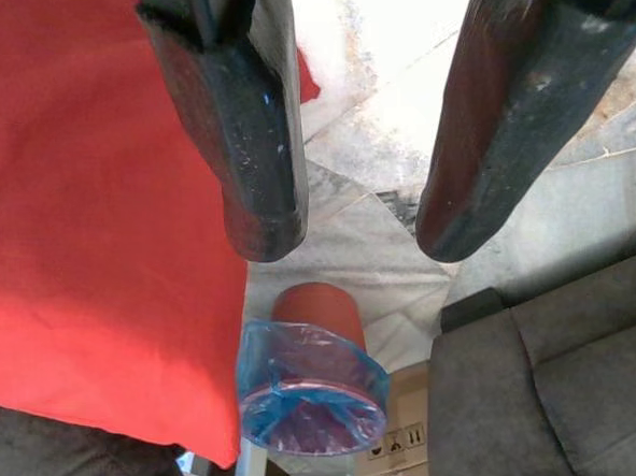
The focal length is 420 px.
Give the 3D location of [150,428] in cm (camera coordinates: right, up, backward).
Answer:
(-11.1, -12.6, -27.7)

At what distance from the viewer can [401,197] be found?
0.754 meters

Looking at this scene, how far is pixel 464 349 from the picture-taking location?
80.0 centimetres

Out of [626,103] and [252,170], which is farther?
[626,103]

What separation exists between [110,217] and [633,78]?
713mm

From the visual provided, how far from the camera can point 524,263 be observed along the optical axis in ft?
2.760

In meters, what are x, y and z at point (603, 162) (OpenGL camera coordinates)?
(0.478, 0.126, -0.694)

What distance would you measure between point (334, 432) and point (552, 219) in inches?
23.20

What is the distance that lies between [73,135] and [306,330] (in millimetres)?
528

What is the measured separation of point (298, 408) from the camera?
86.8cm

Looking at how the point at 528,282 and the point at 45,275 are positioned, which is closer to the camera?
the point at 45,275

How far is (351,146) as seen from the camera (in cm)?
69.6

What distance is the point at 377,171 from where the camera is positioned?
2.372ft

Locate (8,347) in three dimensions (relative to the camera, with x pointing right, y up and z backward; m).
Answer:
(-0.162, -0.058, -0.223)

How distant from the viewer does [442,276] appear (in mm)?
873

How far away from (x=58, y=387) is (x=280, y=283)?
671mm

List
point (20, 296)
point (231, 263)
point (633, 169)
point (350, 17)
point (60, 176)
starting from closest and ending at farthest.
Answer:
1. point (20, 296)
2. point (60, 176)
3. point (231, 263)
4. point (350, 17)
5. point (633, 169)

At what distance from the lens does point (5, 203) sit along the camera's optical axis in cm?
23.3

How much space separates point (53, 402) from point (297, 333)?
1.657ft

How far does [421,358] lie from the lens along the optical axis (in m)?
1.054

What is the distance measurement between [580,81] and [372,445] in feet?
2.769

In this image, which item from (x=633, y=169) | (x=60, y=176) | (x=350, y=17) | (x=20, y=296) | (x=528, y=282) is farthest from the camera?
(x=528, y=282)

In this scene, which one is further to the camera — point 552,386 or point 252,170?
point 552,386
